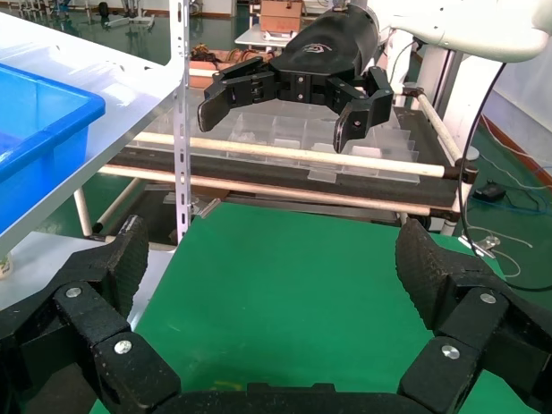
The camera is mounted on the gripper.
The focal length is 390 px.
**Is it the case that the spot at (150, 105) is closer to the camera than the spot at (244, 212)?**
Yes

**Quick sanity check: the spot at (233, 14) more than 10000 millimetres out from the camera?**
No

**How far do you reckon the spot at (150, 105) is from the spot at (233, 14)? Roughly is fine.**
~5028 millimetres

**Please tell me the depth of the spot at (390, 293) as seen from the camera. Roughly is fine.**
About 613 millimetres.

**Does the spot at (256, 193) lie farther from the camera than the spot at (47, 76)?**
Yes

**Depth estimate for the spot at (305, 342), please. Roughly is fine.**
About 522 millimetres.

